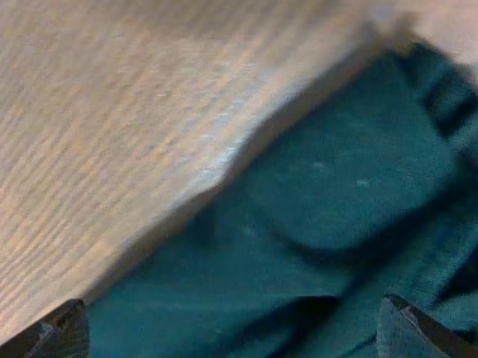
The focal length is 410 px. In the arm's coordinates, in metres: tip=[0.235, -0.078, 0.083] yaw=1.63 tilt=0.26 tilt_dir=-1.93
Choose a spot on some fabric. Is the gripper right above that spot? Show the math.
Fabric: at (401, 200)
Spot straight below the gripper: (273, 214)
Gap right in the image ≈ 0.046 m
Gap up in the image ≈ 0.009 m
Image right, in the arm's axes = (cos(yaw), sin(yaw)) = (cos(1.63), sin(1.63)) = (-0.059, 0.998)
Image up, in the arm's axes = (-sin(yaw), cos(yaw)) = (-0.998, -0.059)
Move = gap right × image right + gap up × image up = 0.046 × (-0.059, 0.998) + 0.009 × (-0.998, -0.059) = (-0.012, 0.045) m
Target = tip + move = (0.235, -0.078) + (-0.012, 0.045) = (0.223, -0.033) m
Distance to move = √((-0.012)² + 0.045²) = 0.047 m
Lined up (within 0.02 m)? 0.047 ≥ 0.02, so no
